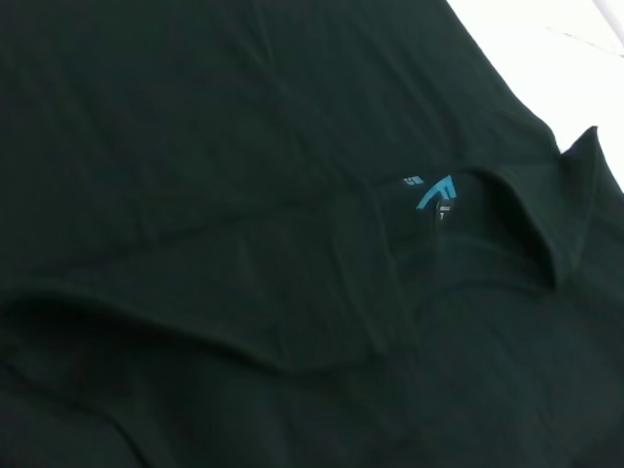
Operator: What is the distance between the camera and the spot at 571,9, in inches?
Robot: It's roughly 34.1 in from the lens.
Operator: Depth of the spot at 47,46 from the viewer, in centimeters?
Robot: The depth is 28.7 cm.
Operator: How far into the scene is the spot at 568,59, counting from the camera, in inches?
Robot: The camera is 30.0 in from the spot at 568,59.
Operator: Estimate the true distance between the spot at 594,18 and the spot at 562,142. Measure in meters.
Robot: Around 0.373 m.
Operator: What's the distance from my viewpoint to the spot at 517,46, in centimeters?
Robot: I'd estimate 67.3 cm.
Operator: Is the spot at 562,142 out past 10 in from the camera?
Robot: yes
